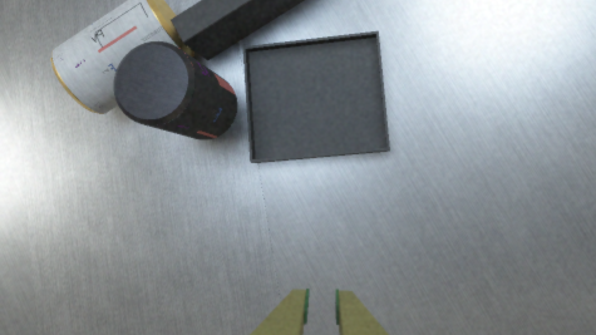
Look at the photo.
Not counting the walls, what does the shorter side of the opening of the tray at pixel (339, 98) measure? 108 millimetres
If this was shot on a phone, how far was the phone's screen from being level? 10 deg
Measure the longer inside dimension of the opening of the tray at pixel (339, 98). 126 millimetres
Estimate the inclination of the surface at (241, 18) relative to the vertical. 0 deg
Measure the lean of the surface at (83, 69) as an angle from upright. 74 deg
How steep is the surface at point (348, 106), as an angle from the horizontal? 0 deg
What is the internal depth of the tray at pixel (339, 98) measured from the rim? 12 millimetres
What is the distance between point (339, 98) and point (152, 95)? 178 millimetres
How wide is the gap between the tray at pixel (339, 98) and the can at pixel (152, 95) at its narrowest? 11 millimetres
